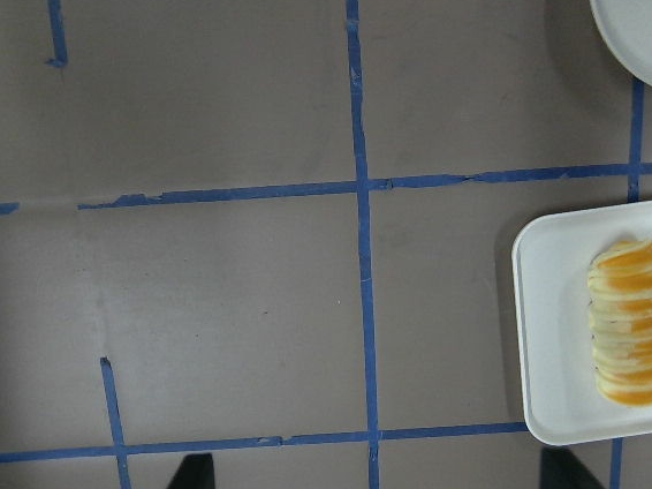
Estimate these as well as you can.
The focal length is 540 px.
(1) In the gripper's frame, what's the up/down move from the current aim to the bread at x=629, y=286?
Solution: 1.1 cm up
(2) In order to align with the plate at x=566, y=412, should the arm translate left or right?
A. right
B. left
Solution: A. right
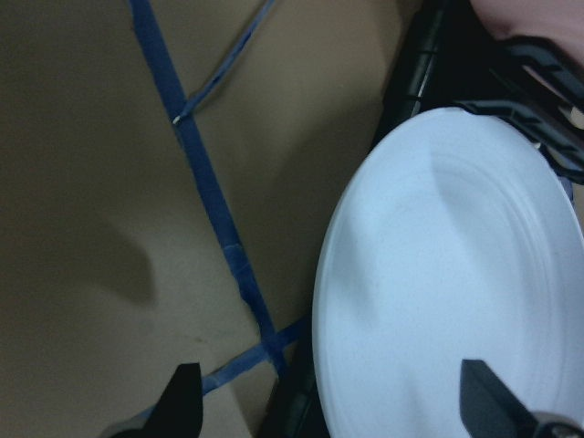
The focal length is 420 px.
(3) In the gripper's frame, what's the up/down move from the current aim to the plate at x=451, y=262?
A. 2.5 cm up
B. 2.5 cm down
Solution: A. 2.5 cm up
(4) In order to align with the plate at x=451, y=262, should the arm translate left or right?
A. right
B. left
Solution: A. right
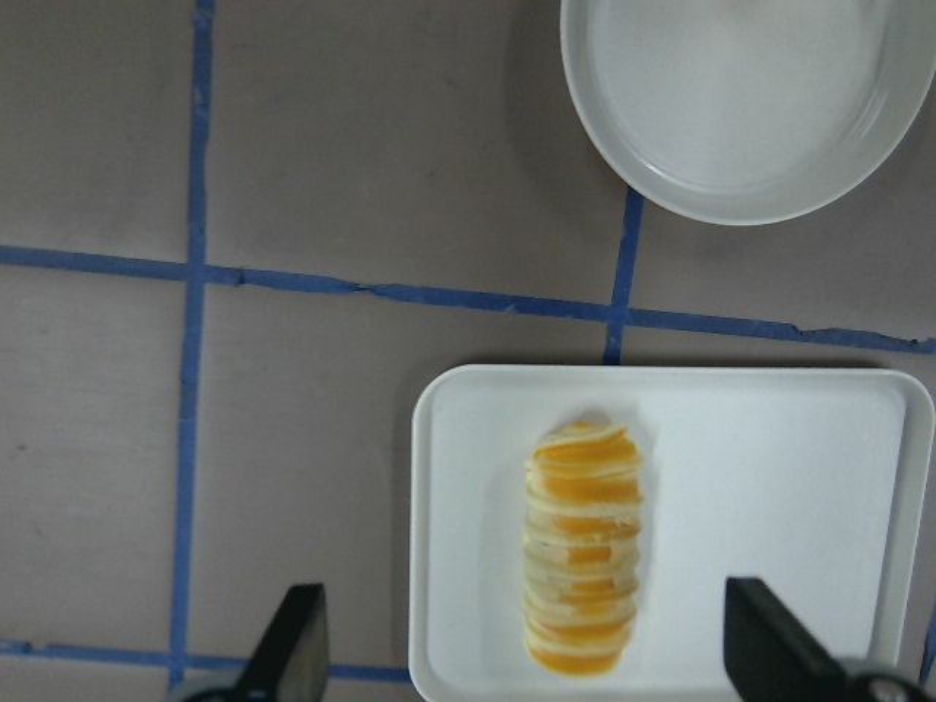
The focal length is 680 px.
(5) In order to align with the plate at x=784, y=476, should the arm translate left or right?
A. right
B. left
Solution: A. right
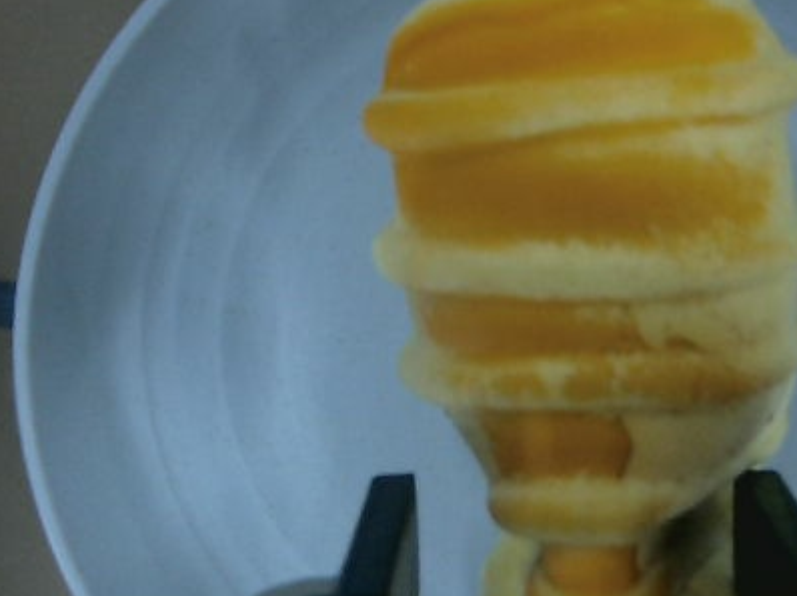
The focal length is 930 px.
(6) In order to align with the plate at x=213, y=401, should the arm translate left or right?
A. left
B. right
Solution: A. left
